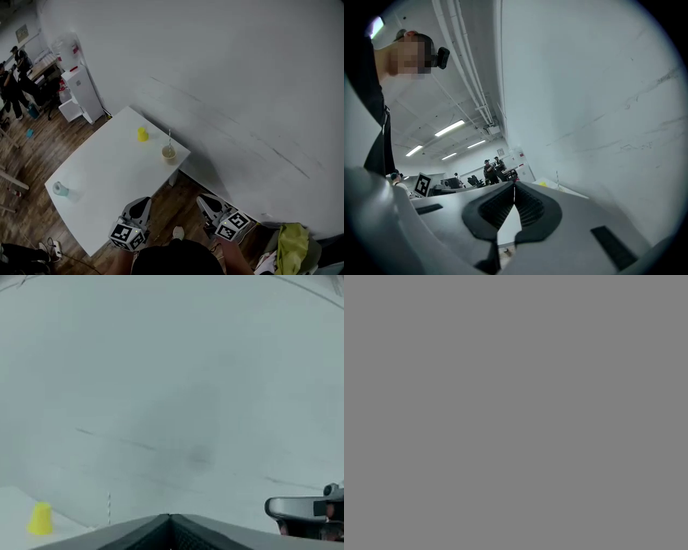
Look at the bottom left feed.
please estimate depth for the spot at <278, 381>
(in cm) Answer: 59 cm
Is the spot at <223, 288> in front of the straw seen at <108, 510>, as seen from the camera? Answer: No
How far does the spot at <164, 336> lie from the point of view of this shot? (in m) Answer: 0.67 m
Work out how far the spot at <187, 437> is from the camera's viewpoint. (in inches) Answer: 22 in
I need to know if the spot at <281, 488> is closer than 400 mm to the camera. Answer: No
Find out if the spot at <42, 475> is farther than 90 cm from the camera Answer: No
